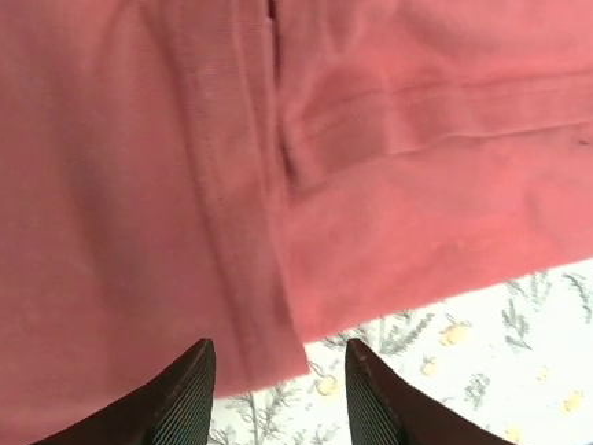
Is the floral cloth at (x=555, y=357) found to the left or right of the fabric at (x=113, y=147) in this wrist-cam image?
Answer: right
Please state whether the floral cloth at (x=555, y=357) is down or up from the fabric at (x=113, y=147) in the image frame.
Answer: down
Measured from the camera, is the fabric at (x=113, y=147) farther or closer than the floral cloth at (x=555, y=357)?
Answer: closer
